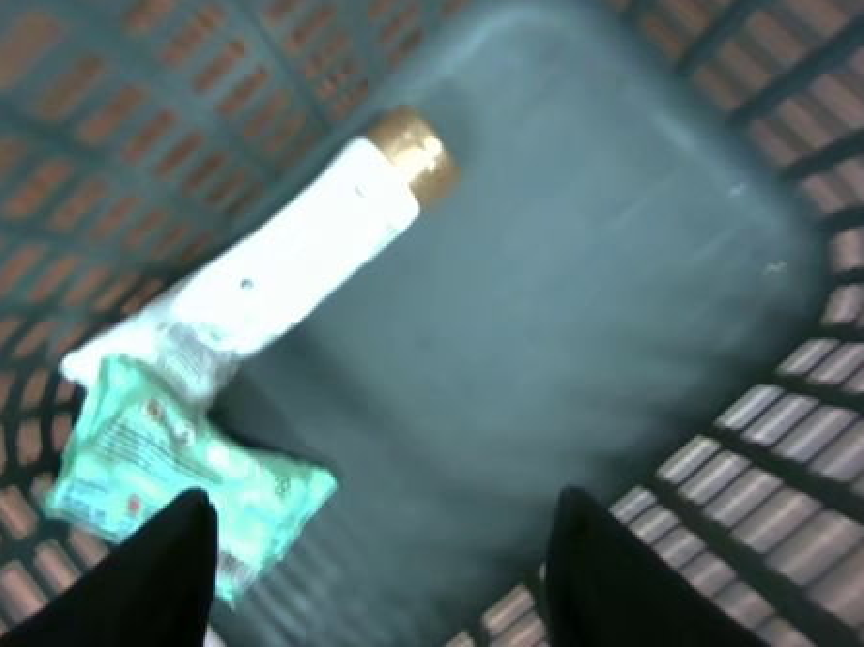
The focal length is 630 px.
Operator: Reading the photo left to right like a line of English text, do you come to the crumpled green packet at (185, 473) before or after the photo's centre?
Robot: before
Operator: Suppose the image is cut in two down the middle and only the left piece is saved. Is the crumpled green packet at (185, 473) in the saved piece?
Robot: yes
